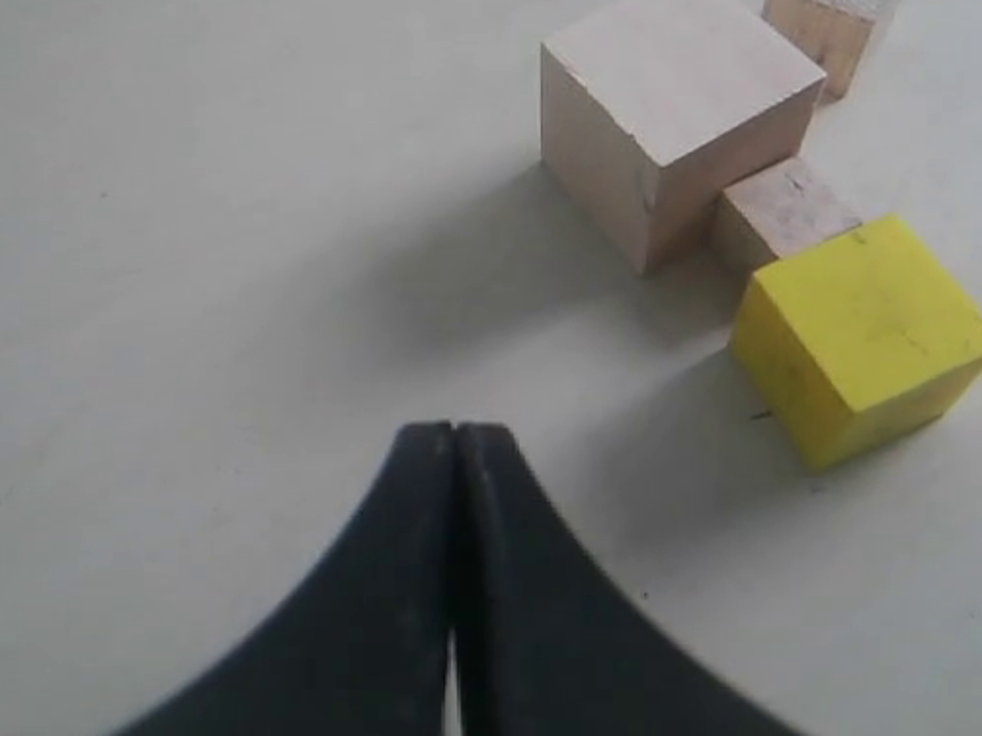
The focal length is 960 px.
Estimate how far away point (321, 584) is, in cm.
8.0
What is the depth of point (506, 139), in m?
0.47
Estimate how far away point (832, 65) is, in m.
0.45
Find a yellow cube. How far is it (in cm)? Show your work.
Position in the image: (861, 340)
Edges: (766, 399), (950, 273)
Apparent span = sqrt((950 - 766)^2 + (399 - 273)^2) = 223 px
Physical span: about 8.0 cm
Depth = focal length * physical span / apparent span = 960 * 8.0 / 223 = 34.4 cm
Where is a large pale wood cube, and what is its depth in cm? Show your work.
Position in the image: (676, 92)
Edges: (570, 192), (754, 16)
Apparent span = sqrt((754 - 570)^2 + (192 - 16)^2) = 255 px
Physical span: about 10.7 cm
Depth = focal length * physical span / apparent span = 960 * 10.7 / 255 = 40.3 cm
